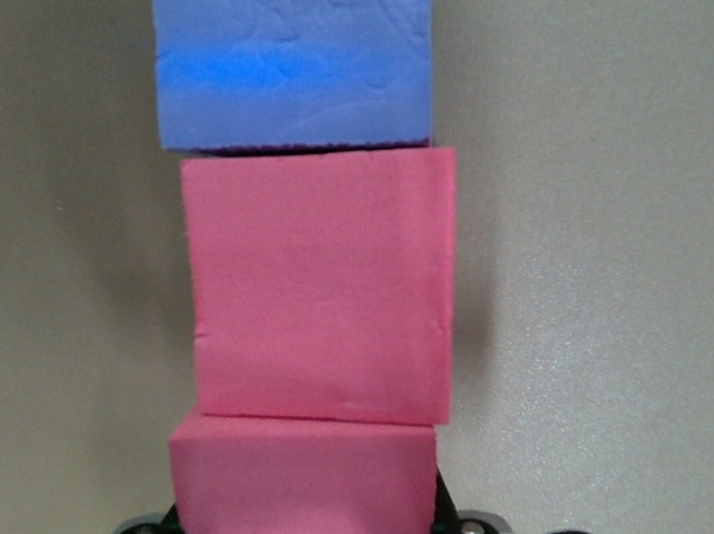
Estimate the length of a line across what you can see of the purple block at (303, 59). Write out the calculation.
Real size ≈ 5.2 cm
Edge pixels: (157, 59), (430, 59)
Apparent size = 430 - 157 = 273 px
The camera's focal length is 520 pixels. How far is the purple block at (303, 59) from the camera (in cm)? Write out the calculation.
Distance from the camera = focal length · real size / apparent size = 520 · 5.2 / 273 = 9.9 cm
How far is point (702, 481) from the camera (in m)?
0.166
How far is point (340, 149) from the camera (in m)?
0.100
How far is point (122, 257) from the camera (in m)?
0.177
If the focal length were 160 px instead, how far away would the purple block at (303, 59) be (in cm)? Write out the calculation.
Distance from the camera = focal length · real size / apparent size = 160 · 5.2 / 273 = 3.0 cm
